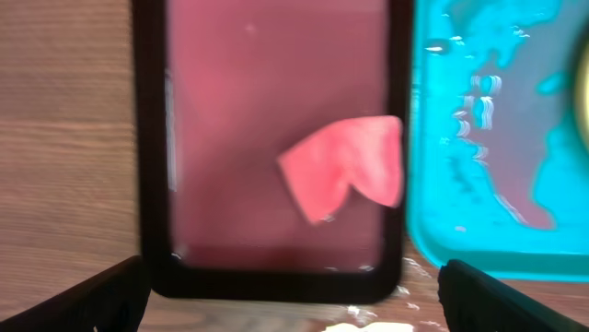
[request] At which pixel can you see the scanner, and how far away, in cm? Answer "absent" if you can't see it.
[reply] absent
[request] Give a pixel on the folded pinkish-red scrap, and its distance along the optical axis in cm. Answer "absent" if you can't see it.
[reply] (345,168), 20.0 centimeters
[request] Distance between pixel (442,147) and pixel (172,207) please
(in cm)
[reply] 22.0 centimeters.
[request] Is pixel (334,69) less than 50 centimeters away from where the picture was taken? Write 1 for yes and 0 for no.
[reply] 1
